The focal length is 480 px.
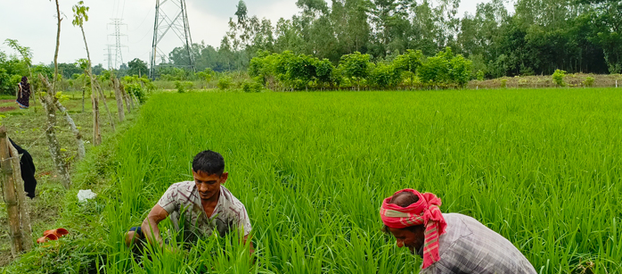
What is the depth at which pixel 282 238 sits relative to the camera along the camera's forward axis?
2522 mm

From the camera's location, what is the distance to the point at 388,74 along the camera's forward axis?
21.4m

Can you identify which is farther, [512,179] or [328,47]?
[328,47]

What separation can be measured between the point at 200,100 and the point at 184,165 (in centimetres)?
965

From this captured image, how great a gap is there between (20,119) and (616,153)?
40.9 ft

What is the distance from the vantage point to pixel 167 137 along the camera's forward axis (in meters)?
5.98

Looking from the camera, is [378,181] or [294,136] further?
[294,136]

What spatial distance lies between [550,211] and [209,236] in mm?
1858

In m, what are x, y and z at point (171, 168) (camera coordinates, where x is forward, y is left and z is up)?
(4.28, 1.20, -0.28)

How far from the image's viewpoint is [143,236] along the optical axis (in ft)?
8.69

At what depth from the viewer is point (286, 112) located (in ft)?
29.3

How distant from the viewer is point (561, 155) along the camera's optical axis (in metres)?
3.95

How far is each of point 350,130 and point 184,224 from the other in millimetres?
3529

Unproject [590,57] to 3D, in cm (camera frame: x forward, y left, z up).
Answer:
(3267, -2015, 576)

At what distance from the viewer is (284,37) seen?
131 ft

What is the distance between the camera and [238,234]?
2.35 m

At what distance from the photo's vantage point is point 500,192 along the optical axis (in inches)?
112

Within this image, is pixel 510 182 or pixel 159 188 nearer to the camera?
pixel 510 182

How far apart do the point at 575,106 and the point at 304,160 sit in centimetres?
683

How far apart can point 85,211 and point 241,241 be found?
2059 millimetres

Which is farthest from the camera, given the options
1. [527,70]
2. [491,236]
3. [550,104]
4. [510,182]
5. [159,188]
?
[527,70]

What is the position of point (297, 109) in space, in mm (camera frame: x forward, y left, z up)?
(9742, 258, 554)

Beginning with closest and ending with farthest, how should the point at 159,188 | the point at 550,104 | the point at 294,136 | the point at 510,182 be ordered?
the point at 510,182 → the point at 159,188 → the point at 294,136 → the point at 550,104
